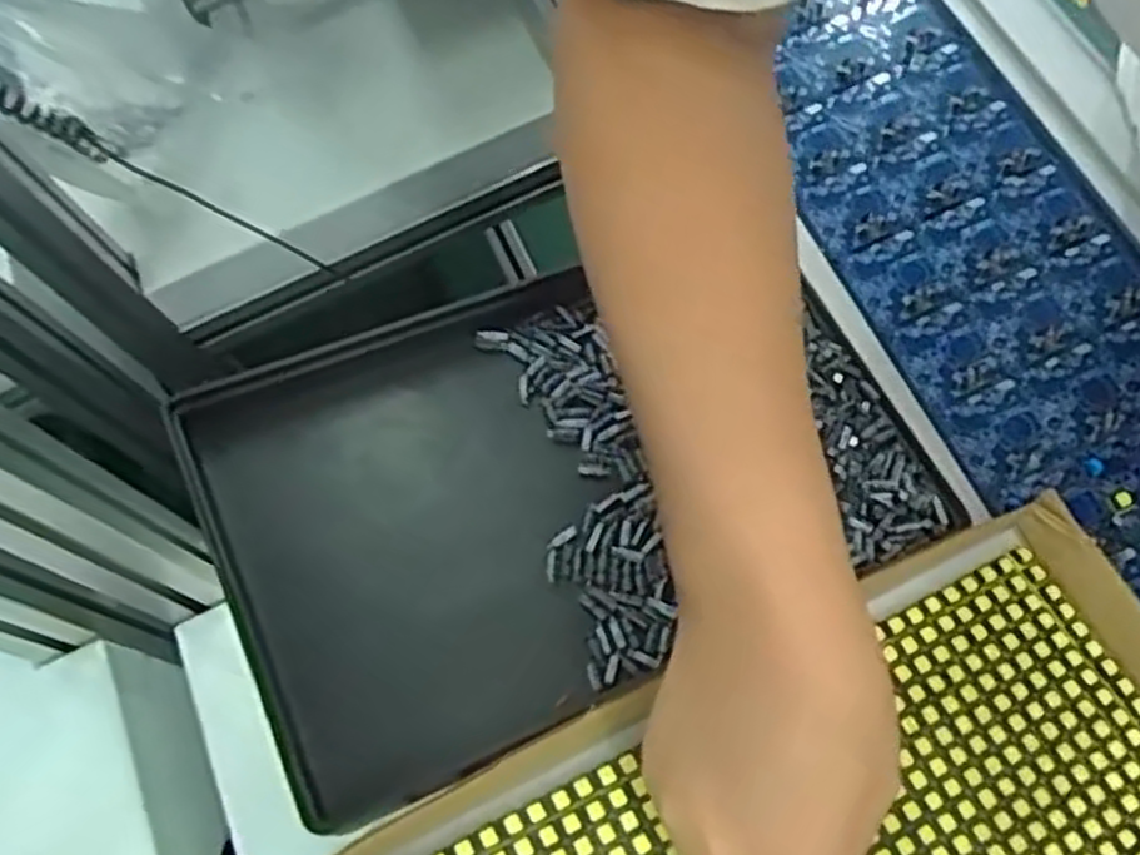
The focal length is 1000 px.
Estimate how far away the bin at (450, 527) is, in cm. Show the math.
Edge pixels: (241, 646), (904, 423)
Physical size ≈ 30.5 cm
Apparent size = √((904 − 241)² + (646 − 423)²) = 699 px
Distance = focal length × physical size / apparent size = 1000 × 30.5 / 699 = 43.6 cm
